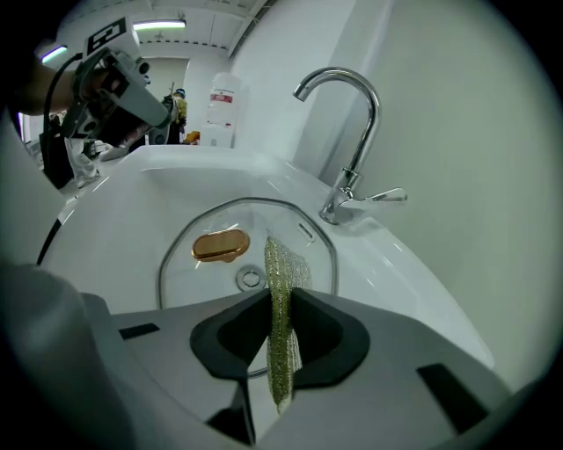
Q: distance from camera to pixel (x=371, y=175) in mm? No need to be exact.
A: Approx. 352 mm
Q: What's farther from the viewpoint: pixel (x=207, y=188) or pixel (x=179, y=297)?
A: Pixel (x=207, y=188)
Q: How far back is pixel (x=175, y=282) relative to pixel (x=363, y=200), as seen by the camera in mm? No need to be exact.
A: Approx. 37 mm
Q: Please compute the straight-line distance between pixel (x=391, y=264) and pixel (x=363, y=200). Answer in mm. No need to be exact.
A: Approx. 143 mm
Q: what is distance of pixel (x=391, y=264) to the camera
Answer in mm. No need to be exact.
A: Approx. 202 mm
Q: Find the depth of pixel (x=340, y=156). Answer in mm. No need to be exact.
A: Approx. 431 mm
